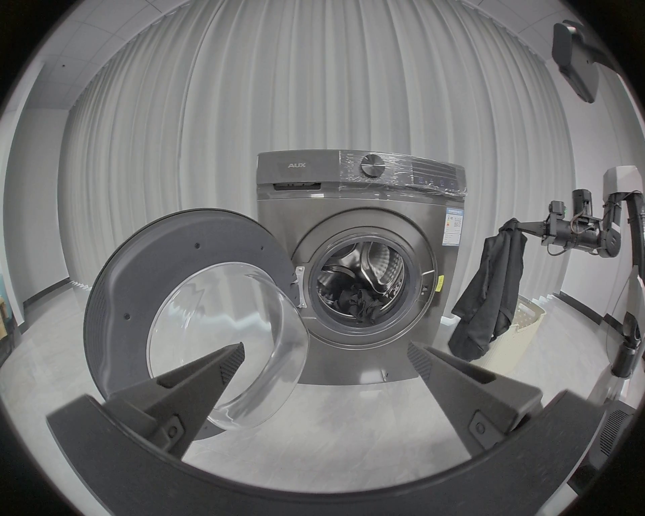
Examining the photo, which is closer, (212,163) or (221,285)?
(221,285)

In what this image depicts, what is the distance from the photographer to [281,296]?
0.326 meters

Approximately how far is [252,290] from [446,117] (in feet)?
3.898

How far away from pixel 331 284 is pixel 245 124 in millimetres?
914

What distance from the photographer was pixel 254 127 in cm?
71.1

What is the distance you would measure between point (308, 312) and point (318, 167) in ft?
1.366

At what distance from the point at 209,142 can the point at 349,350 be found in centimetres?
117.7

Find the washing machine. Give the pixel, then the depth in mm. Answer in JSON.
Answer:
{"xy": [365, 269], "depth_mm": 785}

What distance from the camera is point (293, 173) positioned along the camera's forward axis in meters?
0.400

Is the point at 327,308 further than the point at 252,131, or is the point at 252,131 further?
the point at 252,131

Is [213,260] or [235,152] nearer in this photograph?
[213,260]

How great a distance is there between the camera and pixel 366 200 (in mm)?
420

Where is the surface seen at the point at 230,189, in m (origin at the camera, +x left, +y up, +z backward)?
(0.467, 0.352, -0.794)

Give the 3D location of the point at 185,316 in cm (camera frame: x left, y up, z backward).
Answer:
(18.6, -8.0, -19.2)

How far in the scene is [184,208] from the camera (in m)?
0.820

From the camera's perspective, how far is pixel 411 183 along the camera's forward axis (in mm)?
396

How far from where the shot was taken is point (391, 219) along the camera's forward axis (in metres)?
0.441

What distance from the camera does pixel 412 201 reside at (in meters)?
0.415
